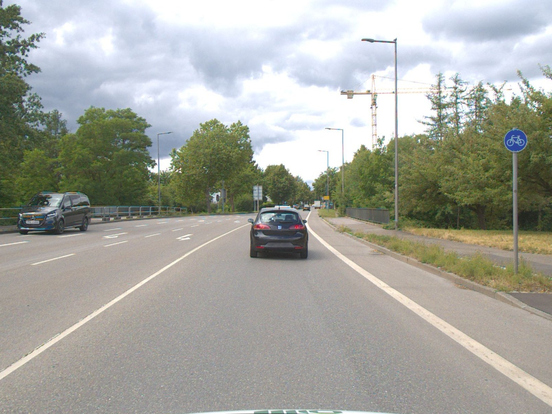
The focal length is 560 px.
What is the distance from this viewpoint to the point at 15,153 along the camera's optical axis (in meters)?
35.2

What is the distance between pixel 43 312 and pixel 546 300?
7514 millimetres

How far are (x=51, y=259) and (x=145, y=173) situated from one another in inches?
1985

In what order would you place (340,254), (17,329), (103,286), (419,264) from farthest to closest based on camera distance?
(340,254) → (419,264) → (103,286) → (17,329)

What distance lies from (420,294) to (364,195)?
51903mm

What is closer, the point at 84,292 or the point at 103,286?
the point at 84,292

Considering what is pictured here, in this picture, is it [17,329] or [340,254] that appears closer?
[17,329]

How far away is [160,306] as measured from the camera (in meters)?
8.20

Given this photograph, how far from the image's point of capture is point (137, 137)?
57.6 meters

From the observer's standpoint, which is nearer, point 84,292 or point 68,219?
point 84,292

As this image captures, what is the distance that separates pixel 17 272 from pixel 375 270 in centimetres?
794

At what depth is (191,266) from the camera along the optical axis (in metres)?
13.5

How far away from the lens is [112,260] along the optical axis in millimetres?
14408

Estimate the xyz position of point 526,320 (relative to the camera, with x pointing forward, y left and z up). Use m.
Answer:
(7.53, -3.37, -1.45)

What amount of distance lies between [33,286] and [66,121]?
60.4 metres

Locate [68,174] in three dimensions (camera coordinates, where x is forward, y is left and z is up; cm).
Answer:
(6730, 2526, 374)

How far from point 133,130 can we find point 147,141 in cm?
224

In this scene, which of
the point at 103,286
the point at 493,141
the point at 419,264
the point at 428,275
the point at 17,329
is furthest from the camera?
the point at 493,141

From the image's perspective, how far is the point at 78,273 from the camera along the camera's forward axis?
38.5 ft

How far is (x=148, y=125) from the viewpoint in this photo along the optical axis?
63.2 metres

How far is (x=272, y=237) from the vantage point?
1563 cm

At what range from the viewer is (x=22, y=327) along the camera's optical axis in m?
6.65

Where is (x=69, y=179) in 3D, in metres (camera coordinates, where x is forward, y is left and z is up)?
(64.09, 23.89, 3.07)
